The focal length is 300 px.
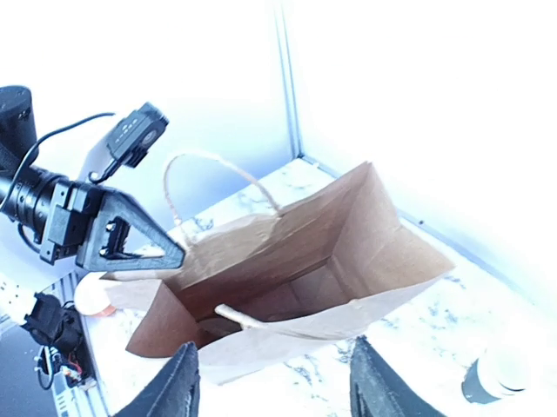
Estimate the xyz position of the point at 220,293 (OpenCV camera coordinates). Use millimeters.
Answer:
(-51, 87, 288)

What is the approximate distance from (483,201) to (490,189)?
3.3 cm

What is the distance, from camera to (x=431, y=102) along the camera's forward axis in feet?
1.58

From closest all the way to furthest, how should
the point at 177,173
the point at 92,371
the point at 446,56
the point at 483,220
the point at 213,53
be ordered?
1. the point at 446,56
2. the point at 92,371
3. the point at 483,220
4. the point at 213,53
5. the point at 177,173

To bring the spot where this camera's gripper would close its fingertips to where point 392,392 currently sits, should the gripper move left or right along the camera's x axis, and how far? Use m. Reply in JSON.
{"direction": "right", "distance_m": 0.029}

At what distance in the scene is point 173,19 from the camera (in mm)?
539

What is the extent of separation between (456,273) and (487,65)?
1.266 feet

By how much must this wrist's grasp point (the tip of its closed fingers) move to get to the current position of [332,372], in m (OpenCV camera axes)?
(0.095, 0.208, 0.321)

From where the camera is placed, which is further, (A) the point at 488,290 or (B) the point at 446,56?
(A) the point at 488,290

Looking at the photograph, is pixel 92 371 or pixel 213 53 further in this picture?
pixel 213 53

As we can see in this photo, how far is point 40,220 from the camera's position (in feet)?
0.66

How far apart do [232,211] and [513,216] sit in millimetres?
624

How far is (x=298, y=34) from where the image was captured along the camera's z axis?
670 millimetres

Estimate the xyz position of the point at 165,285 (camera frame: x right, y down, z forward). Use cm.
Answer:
(-9.1, 6.8, 24.3)

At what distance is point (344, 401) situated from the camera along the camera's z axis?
375 millimetres

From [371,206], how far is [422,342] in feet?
1.06

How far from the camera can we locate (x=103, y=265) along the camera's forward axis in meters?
0.21

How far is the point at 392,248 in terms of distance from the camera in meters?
0.24

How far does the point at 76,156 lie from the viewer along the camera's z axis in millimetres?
551

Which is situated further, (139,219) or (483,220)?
(483,220)

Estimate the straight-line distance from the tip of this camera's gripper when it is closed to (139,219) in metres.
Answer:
0.17

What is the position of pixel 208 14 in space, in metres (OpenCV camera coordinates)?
(-0.143, -0.434, 0.576)

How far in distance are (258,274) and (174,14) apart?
0.57m

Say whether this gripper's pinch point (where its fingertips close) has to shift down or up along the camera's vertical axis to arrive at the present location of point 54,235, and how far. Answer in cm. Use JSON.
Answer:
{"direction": "up", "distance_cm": 3.0}

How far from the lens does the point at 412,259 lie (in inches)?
8.85

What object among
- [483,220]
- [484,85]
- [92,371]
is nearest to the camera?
[484,85]

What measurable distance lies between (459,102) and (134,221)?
1.703 feet
